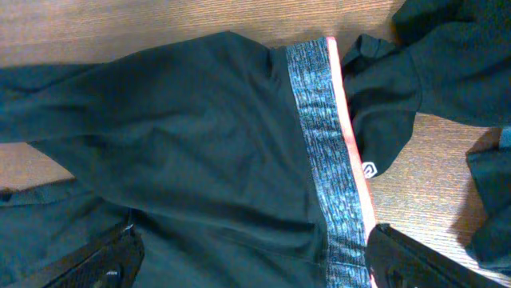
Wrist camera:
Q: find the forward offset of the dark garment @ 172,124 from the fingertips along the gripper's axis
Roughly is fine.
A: Roughly 8 in.
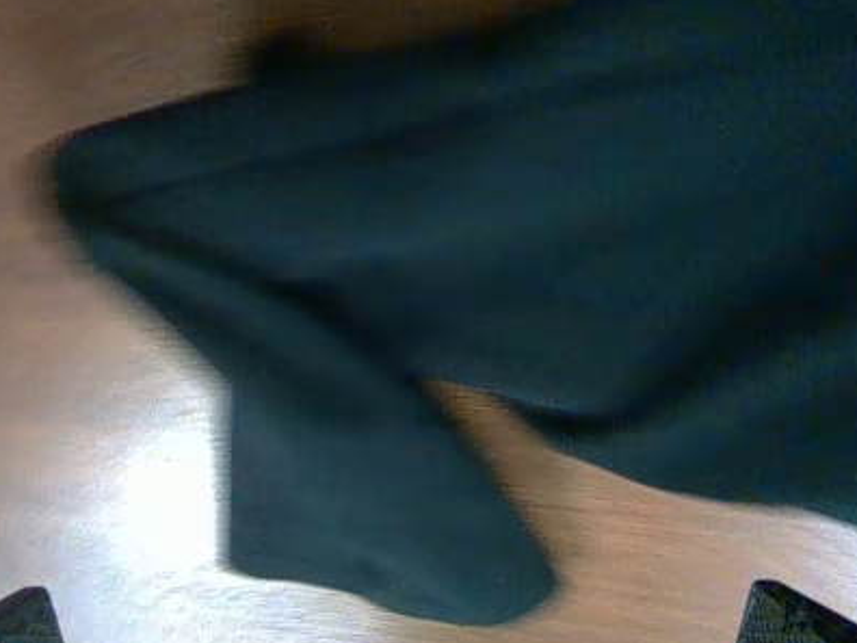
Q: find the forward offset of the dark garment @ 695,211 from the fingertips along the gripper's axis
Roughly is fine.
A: Roughly 4 in.
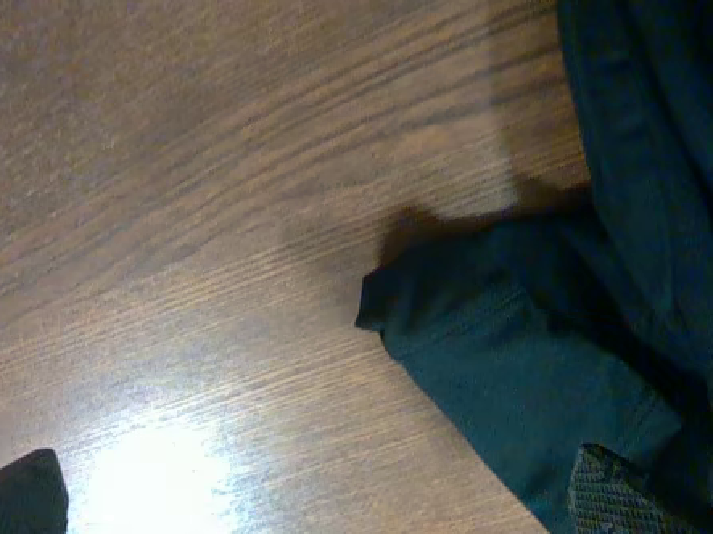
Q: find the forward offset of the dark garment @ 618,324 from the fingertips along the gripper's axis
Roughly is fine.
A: Roughly 3 in.
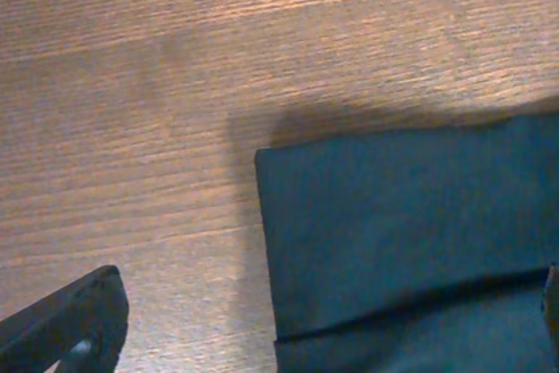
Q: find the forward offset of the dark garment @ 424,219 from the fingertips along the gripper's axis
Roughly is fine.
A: Roughly 4 in.
